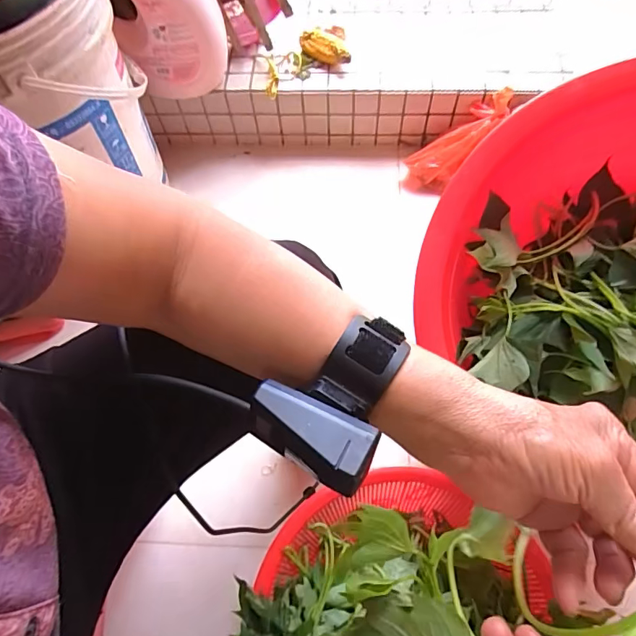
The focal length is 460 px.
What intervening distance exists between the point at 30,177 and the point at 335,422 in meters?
0.168

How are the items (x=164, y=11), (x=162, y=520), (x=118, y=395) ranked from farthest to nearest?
(x=164, y=11), (x=162, y=520), (x=118, y=395)

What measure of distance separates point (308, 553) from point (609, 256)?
1.541ft

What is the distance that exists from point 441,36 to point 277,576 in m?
1.100

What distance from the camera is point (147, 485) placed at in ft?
1.283

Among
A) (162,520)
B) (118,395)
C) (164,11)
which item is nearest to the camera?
(118,395)

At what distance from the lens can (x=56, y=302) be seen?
23.9 centimetres

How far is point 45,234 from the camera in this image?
18.7 centimetres

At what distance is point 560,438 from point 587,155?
0.348 metres

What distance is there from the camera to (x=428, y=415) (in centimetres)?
23.5

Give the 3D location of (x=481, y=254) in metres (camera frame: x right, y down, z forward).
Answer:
(0.157, -0.059, 0.434)

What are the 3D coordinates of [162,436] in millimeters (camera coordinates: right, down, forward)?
(-132, 104, 390)

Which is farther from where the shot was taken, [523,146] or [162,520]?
[162,520]

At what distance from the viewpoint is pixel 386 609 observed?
0.798ft

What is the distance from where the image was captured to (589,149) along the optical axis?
438 millimetres

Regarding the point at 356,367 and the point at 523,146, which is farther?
the point at 523,146

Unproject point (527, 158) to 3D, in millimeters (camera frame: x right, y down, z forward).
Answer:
(189, -141, 413)

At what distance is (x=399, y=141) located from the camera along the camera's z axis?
98.3 centimetres

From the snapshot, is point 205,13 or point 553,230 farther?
point 205,13

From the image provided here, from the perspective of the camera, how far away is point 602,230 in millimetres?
463

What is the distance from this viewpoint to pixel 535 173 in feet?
1.443

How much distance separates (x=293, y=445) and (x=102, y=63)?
65.8 cm

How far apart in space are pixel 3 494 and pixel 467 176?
0.385 metres
